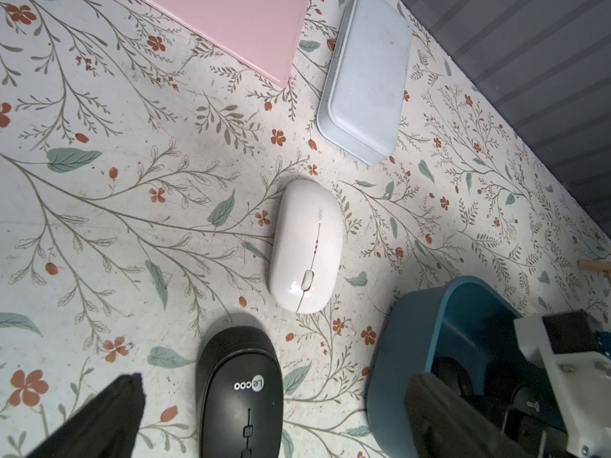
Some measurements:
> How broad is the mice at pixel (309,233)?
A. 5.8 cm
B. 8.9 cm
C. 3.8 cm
A. 5.8 cm
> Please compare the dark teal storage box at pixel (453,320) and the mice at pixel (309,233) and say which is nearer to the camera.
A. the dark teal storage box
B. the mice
B. the mice
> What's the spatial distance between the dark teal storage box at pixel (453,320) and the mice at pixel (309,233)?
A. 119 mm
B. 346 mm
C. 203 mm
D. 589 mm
C. 203 mm
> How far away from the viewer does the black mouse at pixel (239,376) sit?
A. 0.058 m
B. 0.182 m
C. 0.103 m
B. 0.182 m
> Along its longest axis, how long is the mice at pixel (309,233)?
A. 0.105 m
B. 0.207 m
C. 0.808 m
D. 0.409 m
A. 0.105 m
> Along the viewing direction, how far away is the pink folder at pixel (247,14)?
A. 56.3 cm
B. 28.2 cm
B. 28.2 cm
